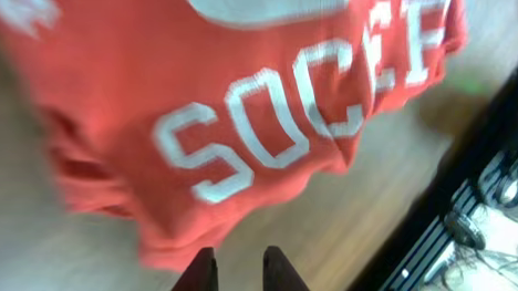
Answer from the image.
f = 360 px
how far do I still have to push forward to be even with the red shirt seen at (214,53)
I need it in inches.
4.0
In this picture, the red shirt seen at (214,53) is left of the gripper or right?
left
